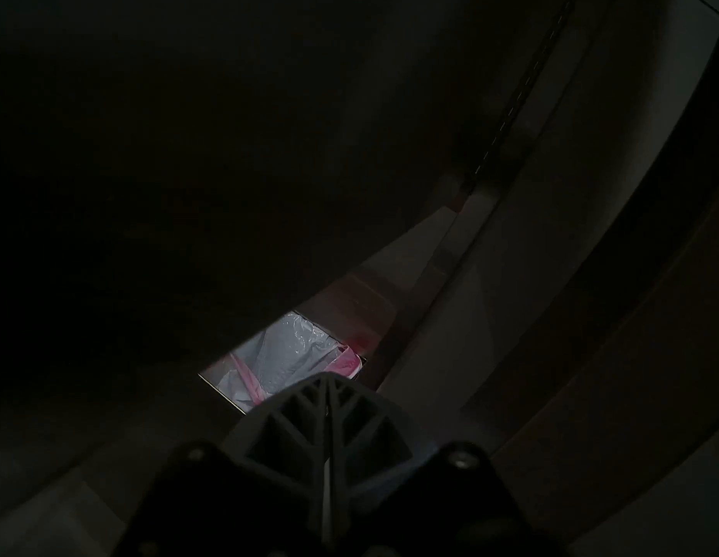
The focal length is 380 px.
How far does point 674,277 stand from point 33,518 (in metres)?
1.134

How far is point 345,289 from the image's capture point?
491 mm

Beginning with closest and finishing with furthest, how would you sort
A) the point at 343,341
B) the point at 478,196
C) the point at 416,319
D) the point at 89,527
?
the point at 478,196 < the point at 416,319 < the point at 343,341 < the point at 89,527

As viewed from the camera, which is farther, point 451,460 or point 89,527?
point 89,527

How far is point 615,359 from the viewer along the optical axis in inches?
3.66

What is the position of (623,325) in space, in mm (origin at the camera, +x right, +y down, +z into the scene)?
(66, 12, 90)

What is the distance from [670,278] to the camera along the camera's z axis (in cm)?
8.2

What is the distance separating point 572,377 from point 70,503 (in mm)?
1089

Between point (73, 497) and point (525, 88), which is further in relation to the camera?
point (73, 497)

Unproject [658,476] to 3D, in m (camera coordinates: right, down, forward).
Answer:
(0.089, 0.058, 0.097)

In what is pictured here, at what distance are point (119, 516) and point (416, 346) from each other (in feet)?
2.726

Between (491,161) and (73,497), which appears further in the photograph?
(73,497)

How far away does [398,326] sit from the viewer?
0.396 meters

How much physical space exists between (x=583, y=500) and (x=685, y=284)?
2.91 inches

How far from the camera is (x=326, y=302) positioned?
511mm

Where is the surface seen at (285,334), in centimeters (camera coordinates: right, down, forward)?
(-10.7, 8.2, 54.1)

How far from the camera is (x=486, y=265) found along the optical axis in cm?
33.3

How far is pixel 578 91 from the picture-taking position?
26.4cm

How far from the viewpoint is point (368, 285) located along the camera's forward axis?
0.475 metres

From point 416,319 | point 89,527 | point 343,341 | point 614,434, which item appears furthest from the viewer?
point 89,527

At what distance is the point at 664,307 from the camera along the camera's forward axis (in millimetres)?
85

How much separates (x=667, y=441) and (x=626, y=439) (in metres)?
0.012

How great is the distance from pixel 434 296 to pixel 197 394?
0.277 metres
